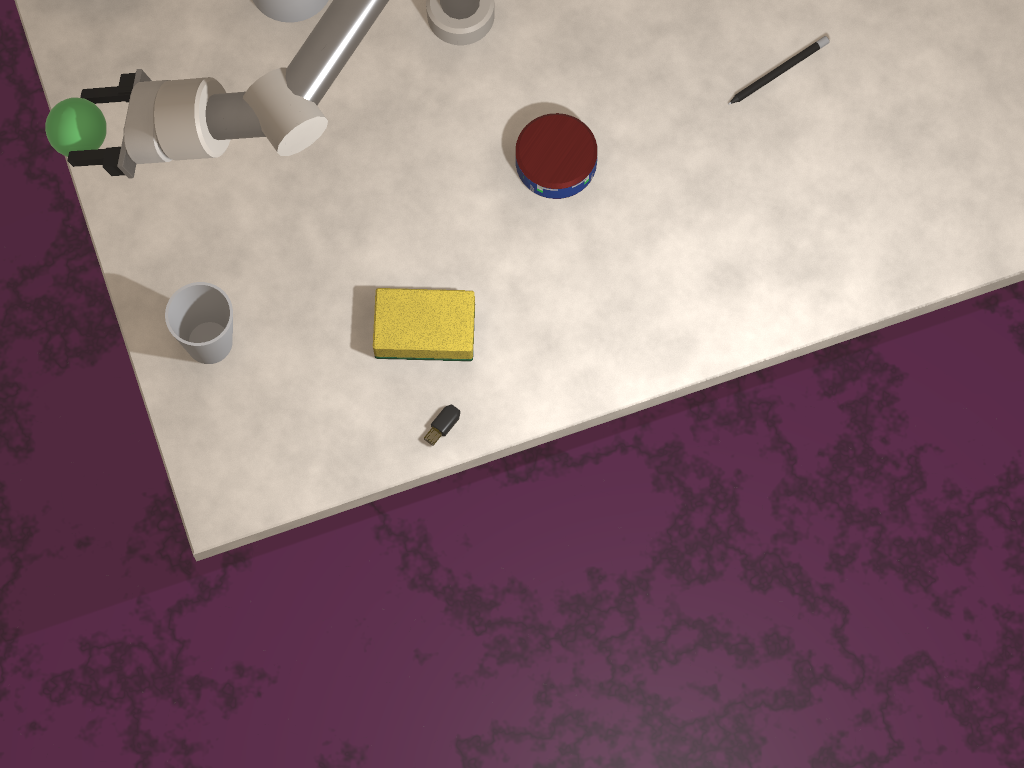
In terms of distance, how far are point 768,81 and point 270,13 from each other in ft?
1.744

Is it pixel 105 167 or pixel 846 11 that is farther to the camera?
pixel 846 11

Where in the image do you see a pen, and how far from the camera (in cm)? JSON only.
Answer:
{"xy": [780, 70], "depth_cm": 263.8}

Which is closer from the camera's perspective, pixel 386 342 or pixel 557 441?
pixel 386 342

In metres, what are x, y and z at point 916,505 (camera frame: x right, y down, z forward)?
(0.533, 0.160, 3.305)

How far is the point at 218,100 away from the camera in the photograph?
2.287 metres

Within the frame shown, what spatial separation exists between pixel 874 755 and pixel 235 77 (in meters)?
1.228

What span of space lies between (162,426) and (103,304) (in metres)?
0.911

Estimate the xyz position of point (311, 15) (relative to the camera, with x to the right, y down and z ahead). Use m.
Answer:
(-0.213, -0.392, 2.669)

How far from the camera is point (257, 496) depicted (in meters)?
2.504

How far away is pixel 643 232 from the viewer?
2.590 m

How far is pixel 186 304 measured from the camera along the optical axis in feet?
8.235

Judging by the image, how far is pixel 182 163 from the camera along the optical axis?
2.619 m

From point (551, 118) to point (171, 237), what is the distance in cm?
41.2

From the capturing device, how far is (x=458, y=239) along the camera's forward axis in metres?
2.590

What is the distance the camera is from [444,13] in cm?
263.3

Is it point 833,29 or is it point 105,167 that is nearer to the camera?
point 105,167

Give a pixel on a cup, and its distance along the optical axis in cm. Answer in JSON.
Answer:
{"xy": [201, 321], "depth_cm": 255.4}

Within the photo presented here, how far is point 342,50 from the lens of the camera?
2268mm
